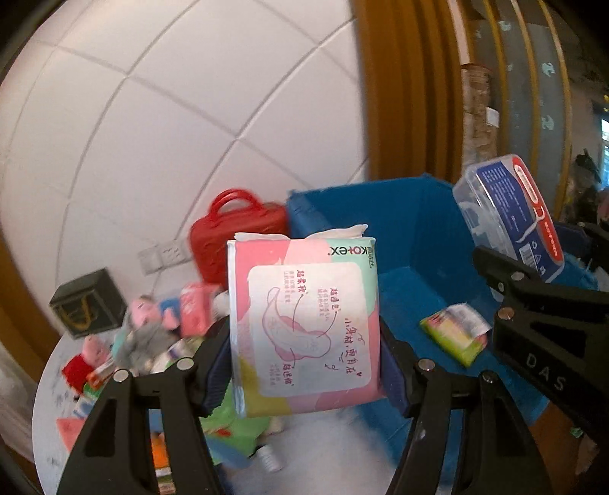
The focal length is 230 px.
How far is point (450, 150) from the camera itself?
764mm

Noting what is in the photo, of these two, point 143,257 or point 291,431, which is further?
point 143,257

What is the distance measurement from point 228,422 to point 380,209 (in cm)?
59.3

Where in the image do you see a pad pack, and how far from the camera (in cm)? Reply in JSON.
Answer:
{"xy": [305, 324], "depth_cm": 8.9}

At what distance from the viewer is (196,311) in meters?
0.509

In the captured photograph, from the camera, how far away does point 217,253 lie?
0.583 m

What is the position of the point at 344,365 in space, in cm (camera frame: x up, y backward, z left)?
(-4.4, -8.7, -1.6)

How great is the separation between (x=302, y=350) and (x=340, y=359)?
0.016 metres

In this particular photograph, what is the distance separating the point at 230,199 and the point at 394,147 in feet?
1.818

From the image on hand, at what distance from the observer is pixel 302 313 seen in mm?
90

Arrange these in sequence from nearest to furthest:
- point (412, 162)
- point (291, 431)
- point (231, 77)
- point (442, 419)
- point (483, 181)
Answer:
point (442, 419)
point (483, 181)
point (291, 431)
point (231, 77)
point (412, 162)

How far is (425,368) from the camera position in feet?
0.229

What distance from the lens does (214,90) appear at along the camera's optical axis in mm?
502

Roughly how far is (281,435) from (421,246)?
611 millimetres

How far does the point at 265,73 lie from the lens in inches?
20.74

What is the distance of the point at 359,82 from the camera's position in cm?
63.8

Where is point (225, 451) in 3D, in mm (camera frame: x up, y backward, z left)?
(-298, -253, 121)

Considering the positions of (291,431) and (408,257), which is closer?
(291,431)
